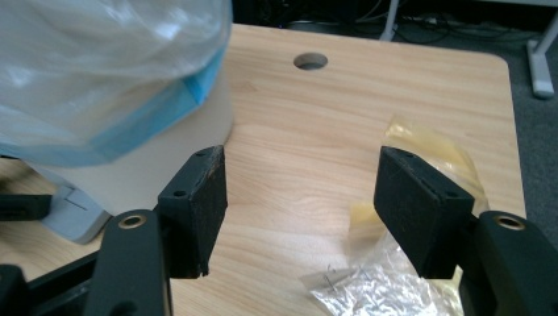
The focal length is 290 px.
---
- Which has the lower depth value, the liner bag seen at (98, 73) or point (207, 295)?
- The liner bag seen at (98, 73).
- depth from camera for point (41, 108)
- Approximately 149 millimeters.
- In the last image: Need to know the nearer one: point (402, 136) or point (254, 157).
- Point (402, 136).
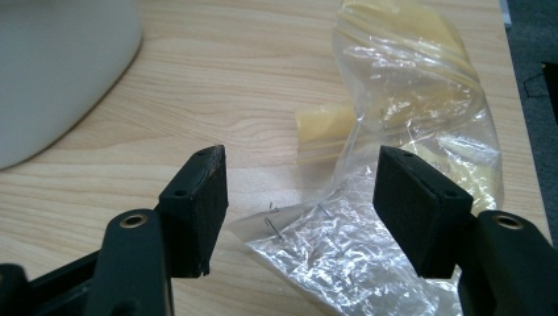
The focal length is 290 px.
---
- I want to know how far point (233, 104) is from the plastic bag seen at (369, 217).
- Approximately 115 millimeters.
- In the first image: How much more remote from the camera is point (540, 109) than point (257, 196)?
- Approximately 956 millimeters.
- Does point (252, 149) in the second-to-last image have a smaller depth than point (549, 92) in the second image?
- Yes.
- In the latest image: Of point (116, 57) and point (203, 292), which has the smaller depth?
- Point (203, 292).
